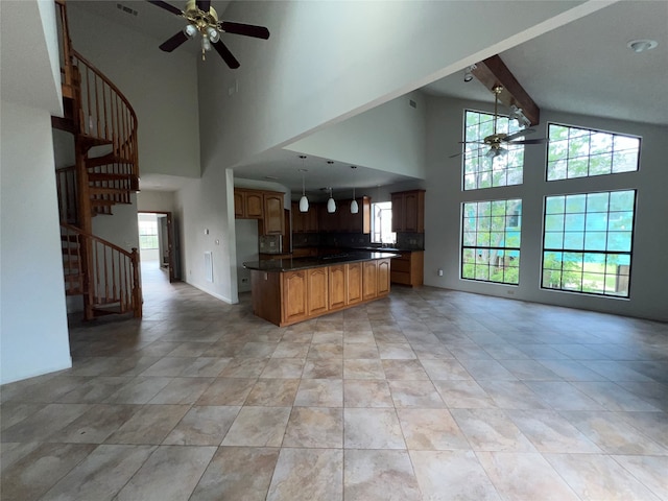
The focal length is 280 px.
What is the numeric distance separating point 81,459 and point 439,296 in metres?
5.70

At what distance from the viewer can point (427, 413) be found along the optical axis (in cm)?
217

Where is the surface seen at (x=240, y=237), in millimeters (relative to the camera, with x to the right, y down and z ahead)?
(-2218, -310, 6625)

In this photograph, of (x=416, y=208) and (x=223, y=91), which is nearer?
(x=223, y=91)

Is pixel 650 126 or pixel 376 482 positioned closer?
pixel 376 482

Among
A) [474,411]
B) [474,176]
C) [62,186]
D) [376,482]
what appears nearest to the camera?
[376,482]

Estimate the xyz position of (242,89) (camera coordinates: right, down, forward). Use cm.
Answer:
(-154, -272, 471)

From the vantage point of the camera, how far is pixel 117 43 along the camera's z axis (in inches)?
209

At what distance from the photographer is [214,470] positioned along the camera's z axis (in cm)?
167

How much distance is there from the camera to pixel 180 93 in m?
5.93

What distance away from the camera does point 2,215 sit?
103 inches

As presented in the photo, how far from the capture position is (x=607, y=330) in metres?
3.90

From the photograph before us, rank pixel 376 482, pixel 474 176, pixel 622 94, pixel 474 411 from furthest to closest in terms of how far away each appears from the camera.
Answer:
1. pixel 474 176
2. pixel 622 94
3. pixel 474 411
4. pixel 376 482

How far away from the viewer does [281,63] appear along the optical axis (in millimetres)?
3828

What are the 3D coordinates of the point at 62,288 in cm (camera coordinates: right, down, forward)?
(-285, 40, 293)

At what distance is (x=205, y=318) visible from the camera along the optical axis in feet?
15.1

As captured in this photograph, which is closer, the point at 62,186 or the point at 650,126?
the point at 650,126

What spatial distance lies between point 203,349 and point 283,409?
1691 millimetres

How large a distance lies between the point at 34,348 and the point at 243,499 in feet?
9.43

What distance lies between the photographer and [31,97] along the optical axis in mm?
2590

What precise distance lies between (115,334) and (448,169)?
23.2 feet

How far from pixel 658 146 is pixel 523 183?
1.74 meters

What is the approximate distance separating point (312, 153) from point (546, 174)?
14.3ft
